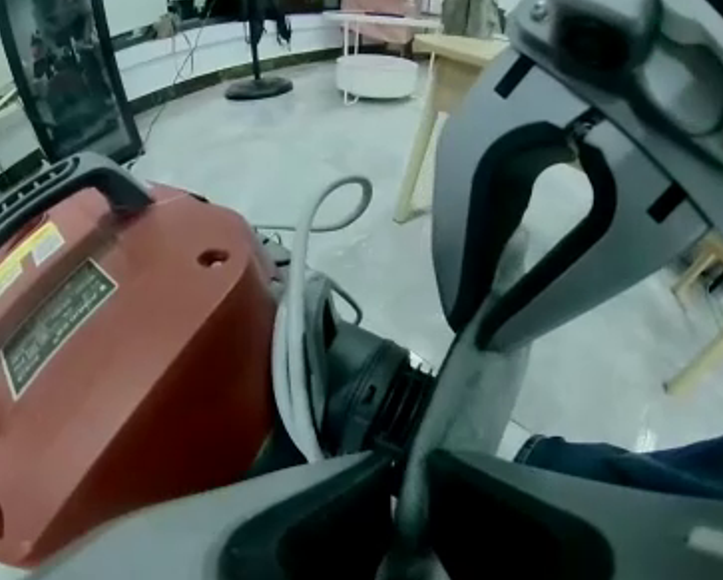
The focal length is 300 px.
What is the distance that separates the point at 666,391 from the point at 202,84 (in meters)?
2.79

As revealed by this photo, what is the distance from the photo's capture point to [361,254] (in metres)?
0.76

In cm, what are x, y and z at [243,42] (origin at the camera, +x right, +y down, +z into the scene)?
(-89.1, -176.3, 178.0)

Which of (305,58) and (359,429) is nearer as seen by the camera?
(359,429)

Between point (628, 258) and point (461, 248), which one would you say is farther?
point (461, 248)

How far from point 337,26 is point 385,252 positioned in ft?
8.65

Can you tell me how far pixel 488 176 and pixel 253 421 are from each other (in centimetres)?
13.8

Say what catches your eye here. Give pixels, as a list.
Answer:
- grey dust bag (437, 399)

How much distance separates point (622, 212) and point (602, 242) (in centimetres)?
1.2

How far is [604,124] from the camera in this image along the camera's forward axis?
7.0cm

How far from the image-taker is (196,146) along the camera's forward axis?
3.843ft

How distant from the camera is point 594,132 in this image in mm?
73

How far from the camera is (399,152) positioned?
112.5 centimetres

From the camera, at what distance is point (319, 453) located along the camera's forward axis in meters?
0.12

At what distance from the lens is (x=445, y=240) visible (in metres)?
0.12

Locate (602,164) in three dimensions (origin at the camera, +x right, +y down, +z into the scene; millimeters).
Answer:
(78, -43, 76)

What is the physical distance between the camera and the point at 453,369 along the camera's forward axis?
0.12 metres

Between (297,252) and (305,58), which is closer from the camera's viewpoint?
(297,252)
